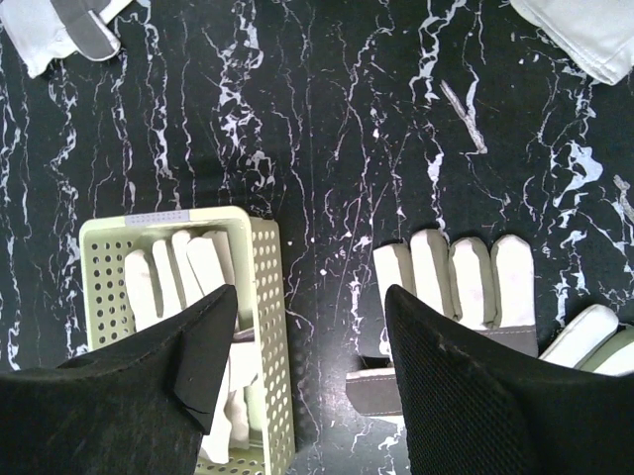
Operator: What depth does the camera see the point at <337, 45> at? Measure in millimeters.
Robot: approximately 402 mm
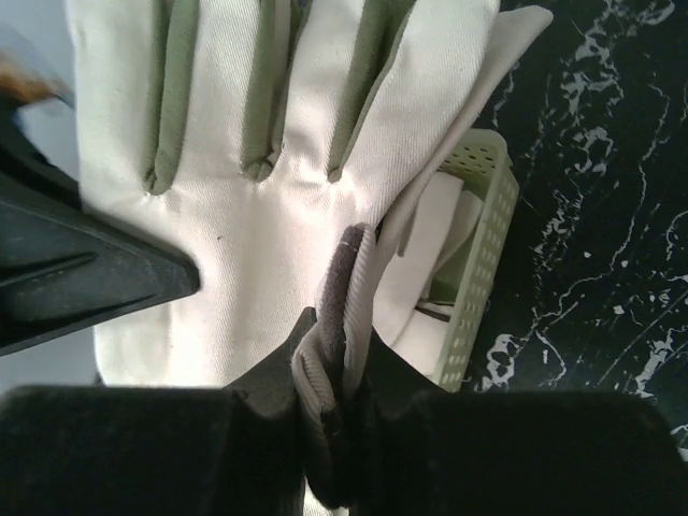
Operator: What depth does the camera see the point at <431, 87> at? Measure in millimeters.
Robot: approximately 115 mm
